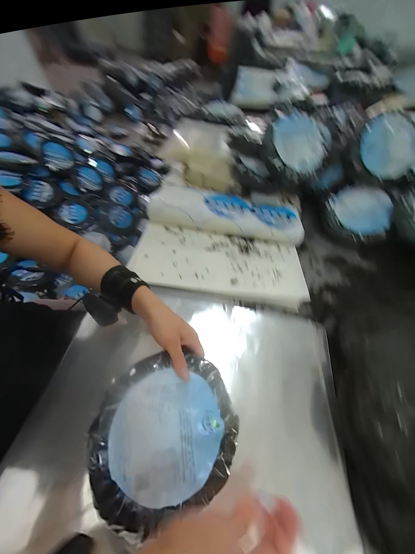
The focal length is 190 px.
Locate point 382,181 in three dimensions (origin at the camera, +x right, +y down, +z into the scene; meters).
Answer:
(0.503, -0.275, 0.556)

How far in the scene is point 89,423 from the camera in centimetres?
48.9

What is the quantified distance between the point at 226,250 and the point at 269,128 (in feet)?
1.058

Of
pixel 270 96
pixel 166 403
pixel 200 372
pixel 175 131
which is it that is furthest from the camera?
pixel 270 96

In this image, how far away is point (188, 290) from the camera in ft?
1.536

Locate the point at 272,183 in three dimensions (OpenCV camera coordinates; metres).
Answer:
(0.194, -0.277, 0.574)

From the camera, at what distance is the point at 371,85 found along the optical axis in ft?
2.741

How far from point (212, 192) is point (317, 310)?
1.516 ft

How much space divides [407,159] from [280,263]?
42.6 cm

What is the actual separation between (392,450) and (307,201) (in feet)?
2.248

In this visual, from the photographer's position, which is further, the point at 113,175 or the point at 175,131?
the point at 113,175

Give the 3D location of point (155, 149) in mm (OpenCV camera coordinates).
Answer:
(-550, -1344, 2044)

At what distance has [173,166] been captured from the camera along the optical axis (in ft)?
2.276

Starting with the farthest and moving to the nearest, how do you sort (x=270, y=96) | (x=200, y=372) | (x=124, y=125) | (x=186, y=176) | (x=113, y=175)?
(x=124, y=125) > (x=113, y=175) > (x=270, y=96) > (x=186, y=176) > (x=200, y=372)

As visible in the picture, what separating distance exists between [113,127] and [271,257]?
2.597 m

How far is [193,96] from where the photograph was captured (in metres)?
2.012

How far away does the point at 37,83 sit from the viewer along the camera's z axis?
155.8cm

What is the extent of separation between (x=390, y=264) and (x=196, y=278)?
53.3cm

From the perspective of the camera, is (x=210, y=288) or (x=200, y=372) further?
(x=210, y=288)

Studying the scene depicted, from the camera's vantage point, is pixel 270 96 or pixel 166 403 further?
pixel 270 96

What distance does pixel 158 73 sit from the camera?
2032 millimetres

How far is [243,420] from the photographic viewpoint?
333 mm

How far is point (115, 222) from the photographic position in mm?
1180
